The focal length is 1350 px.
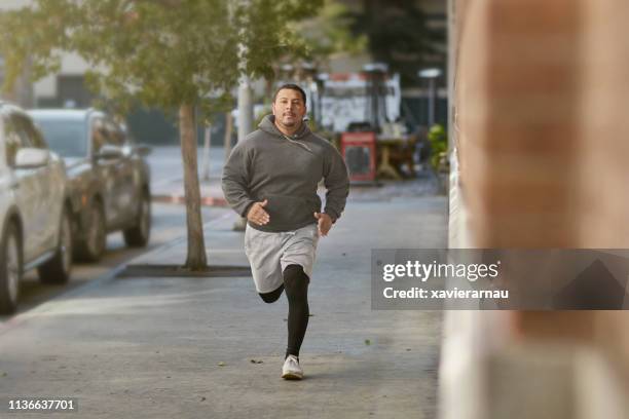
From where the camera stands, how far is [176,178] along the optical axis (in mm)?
31891

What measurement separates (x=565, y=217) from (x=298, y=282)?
6.08m

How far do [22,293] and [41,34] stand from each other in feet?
8.23

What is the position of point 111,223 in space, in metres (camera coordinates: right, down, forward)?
(-2.25, 0.15, 14.95)

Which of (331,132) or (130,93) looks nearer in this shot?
(130,93)

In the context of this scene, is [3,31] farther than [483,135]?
Yes

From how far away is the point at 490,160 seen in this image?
0.97 metres

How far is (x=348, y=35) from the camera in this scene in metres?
53.1

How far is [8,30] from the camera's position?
509 inches

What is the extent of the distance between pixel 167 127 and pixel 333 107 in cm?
2393

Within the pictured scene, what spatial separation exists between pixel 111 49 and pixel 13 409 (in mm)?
7053

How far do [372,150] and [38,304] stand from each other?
55.3 ft

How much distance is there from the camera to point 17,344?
8586mm

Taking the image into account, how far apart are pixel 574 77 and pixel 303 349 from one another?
7297 millimetres

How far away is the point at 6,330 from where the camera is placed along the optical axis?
365 inches

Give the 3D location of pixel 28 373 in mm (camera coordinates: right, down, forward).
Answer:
(-1583, 907, 7461)

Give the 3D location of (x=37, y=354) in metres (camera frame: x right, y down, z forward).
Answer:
(-1.67, 0.88, 8.14)

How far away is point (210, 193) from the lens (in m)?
25.3

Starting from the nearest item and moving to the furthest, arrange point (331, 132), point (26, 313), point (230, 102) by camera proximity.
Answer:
point (26, 313) → point (230, 102) → point (331, 132)

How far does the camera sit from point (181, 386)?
6980 millimetres

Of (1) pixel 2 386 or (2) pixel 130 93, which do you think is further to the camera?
(2) pixel 130 93

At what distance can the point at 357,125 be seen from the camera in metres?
30.2

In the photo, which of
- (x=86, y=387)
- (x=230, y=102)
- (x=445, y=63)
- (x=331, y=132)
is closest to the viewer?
(x=86, y=387)
